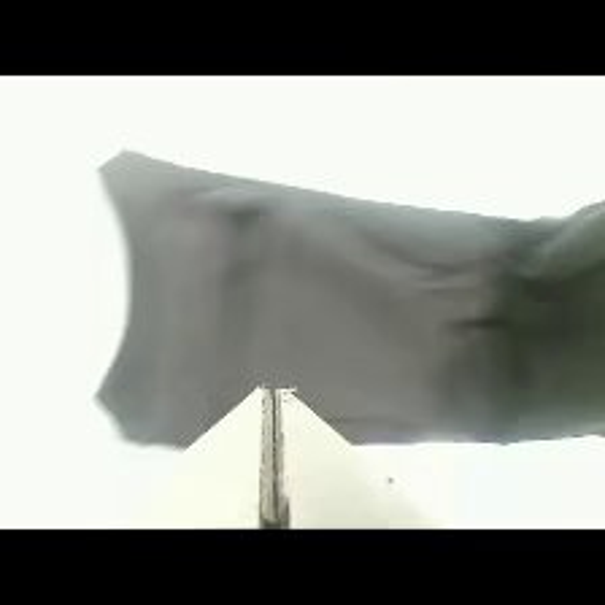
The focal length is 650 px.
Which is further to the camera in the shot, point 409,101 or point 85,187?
point 409,101

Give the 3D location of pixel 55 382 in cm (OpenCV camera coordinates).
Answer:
(-12.2, 3.7, 35.0)

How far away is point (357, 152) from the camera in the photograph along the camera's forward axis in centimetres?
46.0

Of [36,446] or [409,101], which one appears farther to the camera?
[409,101]

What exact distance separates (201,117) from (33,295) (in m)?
0.145

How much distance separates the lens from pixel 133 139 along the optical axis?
36.7cm

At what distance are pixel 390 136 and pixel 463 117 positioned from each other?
0.237 feet

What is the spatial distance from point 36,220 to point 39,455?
125mm

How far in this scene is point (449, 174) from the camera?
0.497m

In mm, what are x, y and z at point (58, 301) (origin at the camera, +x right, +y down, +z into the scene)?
(-120, -6, 348)

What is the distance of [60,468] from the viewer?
0.354m

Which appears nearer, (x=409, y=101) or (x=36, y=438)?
(x=36, y=438)

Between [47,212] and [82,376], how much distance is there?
91mm

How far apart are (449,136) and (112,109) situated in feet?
0.862

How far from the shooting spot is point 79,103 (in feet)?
1.153

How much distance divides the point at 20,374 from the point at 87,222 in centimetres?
8.8

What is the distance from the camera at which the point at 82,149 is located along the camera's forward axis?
351 mm

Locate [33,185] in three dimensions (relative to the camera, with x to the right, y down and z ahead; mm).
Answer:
(-130, -67, 339)

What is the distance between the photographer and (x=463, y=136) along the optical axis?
1.644 feet

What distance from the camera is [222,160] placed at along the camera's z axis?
0.401 meters

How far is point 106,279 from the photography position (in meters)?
0.360
